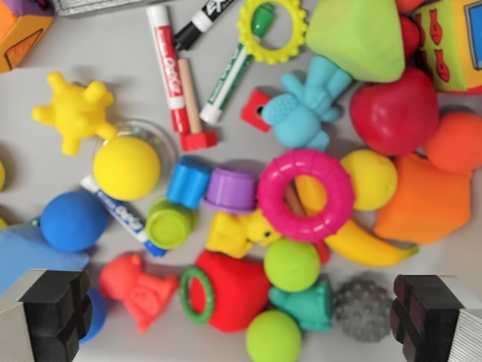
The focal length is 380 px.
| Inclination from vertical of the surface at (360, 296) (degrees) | 27 |
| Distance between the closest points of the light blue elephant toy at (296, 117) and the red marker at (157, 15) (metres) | 0.077 |
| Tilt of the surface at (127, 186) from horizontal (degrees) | 17 |
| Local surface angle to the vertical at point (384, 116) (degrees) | 68 |
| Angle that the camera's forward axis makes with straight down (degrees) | 18 |
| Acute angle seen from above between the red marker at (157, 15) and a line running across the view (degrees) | 81 |
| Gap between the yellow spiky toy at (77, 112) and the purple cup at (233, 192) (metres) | 0.099 |
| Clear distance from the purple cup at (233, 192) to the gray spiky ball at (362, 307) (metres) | 0.146 |
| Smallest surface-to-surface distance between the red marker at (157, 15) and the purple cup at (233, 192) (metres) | 0.046 |
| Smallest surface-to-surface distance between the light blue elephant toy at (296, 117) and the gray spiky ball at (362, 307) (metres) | 0.164 |
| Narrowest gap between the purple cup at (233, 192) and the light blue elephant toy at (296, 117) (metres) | 0.043 |
